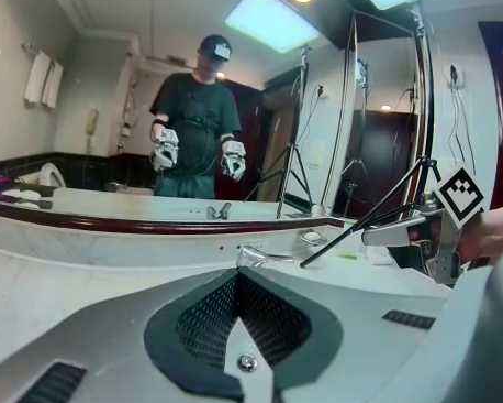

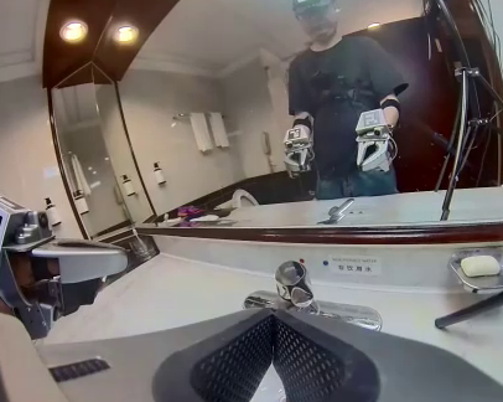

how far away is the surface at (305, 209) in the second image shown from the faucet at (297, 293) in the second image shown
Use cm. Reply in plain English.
Roughly 66.3 centimetres in a straight line.
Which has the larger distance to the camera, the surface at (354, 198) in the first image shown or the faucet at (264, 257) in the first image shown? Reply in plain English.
The surface at (354, 198) in the first image shown is more distant.
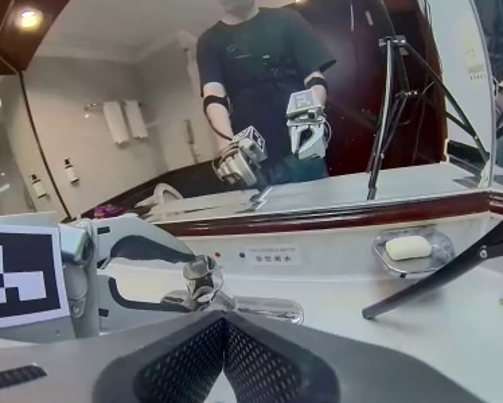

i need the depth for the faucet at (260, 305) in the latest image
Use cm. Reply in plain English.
Maybe 31.3 centimetres.
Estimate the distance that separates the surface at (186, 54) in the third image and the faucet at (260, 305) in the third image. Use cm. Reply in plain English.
About 208.8 centimetres.
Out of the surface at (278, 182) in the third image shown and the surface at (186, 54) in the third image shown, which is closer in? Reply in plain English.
The surface at (278, 182) in the third image shown is in front.
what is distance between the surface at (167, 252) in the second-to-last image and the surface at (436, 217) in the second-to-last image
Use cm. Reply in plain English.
It comes to 101.5 centimetres.
